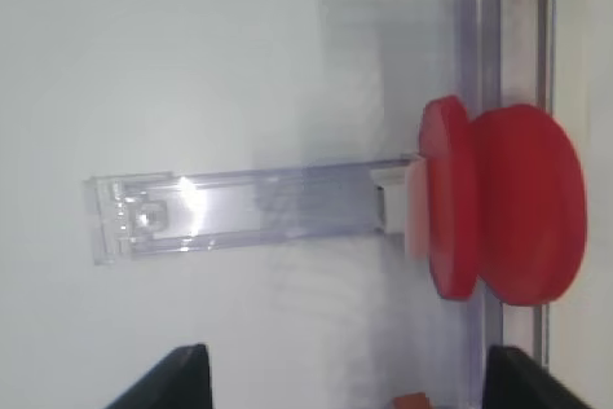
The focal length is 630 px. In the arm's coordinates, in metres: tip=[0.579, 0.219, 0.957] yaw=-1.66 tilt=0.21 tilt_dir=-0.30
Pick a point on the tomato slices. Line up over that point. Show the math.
Tomato slices: at (505, 215)
Where the gripper would land: (326, 219)
Gap right in the picture ≈ 0.064 m
Gap up in the picture ≈ 0.011 m
Picture right, in the arm's axes = (cos(yaw), sin(yaw)) = (cos(-1.66), sin(-1.66)) = (-0.089, -0.996)
Picture up, in the arm's axes = (-sin(yaw), cos(yaw)) = (0.996, -0.089)
Move = gap right × picture right + gap up × picture up = 0.064 × (-0.089, -0.996) + 0.011 × (0.996, -0.089) = (0.005, -0.065) m
Target = tip + move = (0.579, 0.219) + (0.005, -0.065) = (0.584, 0.154) m
Distance to move = √(0.005² + (-0.065)²) = 0.065 m
Lined up before moving (within 0.02 m)? 0.065 ≥ 0.02, so no
